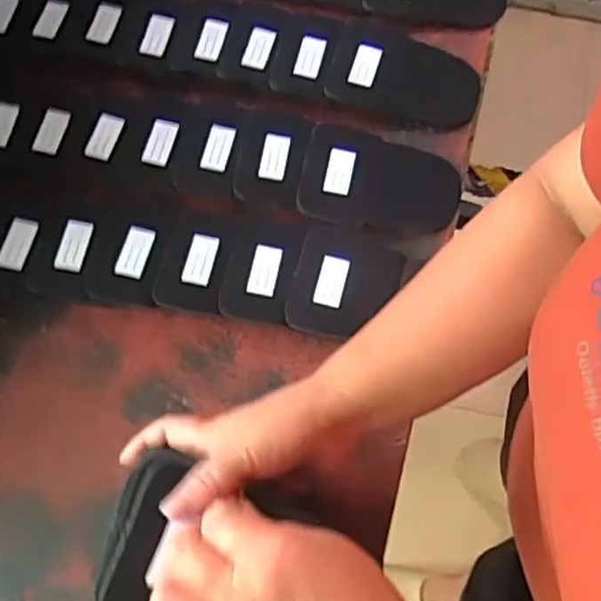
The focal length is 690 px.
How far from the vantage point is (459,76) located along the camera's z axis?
0.631 metres

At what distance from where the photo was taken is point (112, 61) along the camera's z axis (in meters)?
0.643

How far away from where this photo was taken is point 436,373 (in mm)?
409

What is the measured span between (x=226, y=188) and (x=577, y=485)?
0.389 metres

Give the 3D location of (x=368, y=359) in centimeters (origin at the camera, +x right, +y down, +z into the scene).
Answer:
(4.1, 3.6, 40.6)

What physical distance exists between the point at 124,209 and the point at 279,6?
243mm

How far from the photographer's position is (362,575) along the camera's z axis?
33.4cm

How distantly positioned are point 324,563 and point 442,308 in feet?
0.539

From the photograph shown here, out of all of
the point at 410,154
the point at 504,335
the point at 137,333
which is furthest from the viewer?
the point at 410,154

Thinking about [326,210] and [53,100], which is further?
[53,100]

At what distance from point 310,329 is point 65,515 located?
22.5cm

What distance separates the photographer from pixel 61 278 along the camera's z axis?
1.837ft

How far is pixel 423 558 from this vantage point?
1180mm

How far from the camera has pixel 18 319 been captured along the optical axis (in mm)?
557

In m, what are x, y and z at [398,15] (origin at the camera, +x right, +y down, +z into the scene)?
(0.092, -0.263, 0.647)

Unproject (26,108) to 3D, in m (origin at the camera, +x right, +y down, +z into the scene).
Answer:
(-0.239, -0.167, 0.628)

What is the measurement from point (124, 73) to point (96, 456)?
0.342 meters

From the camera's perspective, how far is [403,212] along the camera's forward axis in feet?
1.898

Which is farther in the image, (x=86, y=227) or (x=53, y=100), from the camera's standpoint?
(x=53, y=100)

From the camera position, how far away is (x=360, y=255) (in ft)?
1.820

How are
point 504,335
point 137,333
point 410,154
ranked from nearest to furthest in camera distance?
point 504,335
point 137,333
point 410,154

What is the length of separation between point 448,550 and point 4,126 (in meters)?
0.968
